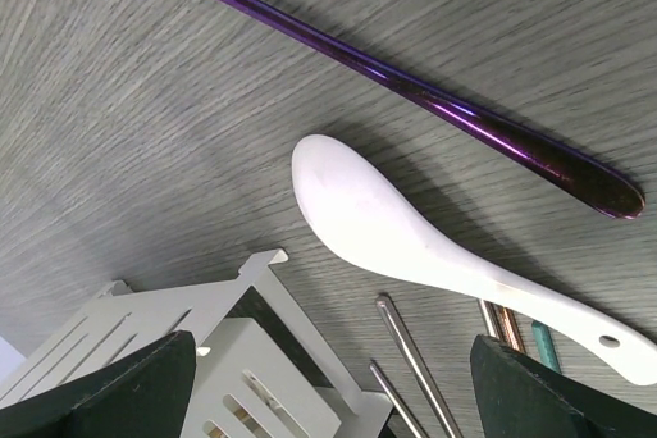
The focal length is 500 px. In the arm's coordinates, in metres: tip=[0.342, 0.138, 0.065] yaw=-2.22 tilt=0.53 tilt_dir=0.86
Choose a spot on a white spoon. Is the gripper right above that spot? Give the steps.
White spoon: at (359, 215)
Going straight down, the gripper lands at: (380, 273)
Error right in the picture ≈ -0.009 m
Error up in the picture ≈ 0.021 m
Picture right, in the arm's axes = (cos(yaw), sin(yaw)) = (cos(-2.22), sin(-2.22)) = (-0.605, -0.797)
Picture up, in the arm's axes = (-sin(yaw), cos(yaw)) = (0.797, -0.605)
Move = error right × picture right + error up × picture up = -0.009 × (-0.605, -0.797) + 0.021 × (0.797, -0.605) = (0.022, -0.006) m
Target = tip + move = (0.342, 0.138) + (0.022, -0.006) = (0.364, 0.132) m
Distance to move = √(0.022² + (-0.006)²) = 0.023 m
Lined up (within 0.02 m)? 0.023 ≥ 0.02, so no
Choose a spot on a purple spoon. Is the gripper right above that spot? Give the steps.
Purple spoon: at (589, 181)
Going straight down, the gripper lands at: (380, 273)
Error right in the picture ≈ 0.048 m
Error up in the picture ≈ 0.046 m
Picture right, in the arm's axes = (cos(yaw), sin(yaw)) = (cos(-2.22), sin(-2.22)) = (-0.605, -0.797)
Picture up, in the arm's axes = (-sin(yaw), cos(yaw)) = (0.797, -0.605)
Move = error right × picture right + error up × picture up = 0.048 × (-0.605, -0.797) + 0.046 × (0.797, -0.605) = (0.008, -0.066) m
Target = tip + move = (0.342, 0.138) + (0.008, -0.066) = (0.350, 0.072) m
Distance to move = √(0.008² + (-0.066)²) = 0.066 m
Lined up (within 0.02 m)? 0.066 ≥ 0.02, so no
